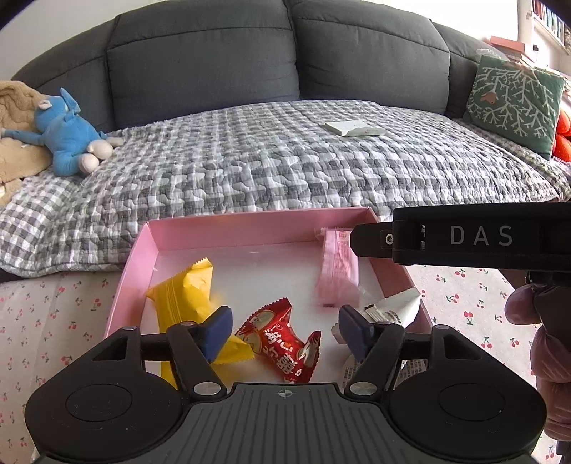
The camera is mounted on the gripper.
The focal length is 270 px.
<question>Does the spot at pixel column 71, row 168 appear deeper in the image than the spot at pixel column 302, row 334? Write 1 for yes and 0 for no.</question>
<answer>1</answer>
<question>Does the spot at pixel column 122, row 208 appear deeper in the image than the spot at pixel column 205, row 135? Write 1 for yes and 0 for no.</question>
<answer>0</answer>
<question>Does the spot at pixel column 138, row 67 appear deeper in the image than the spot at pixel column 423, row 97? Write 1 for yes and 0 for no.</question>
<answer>0</answer>
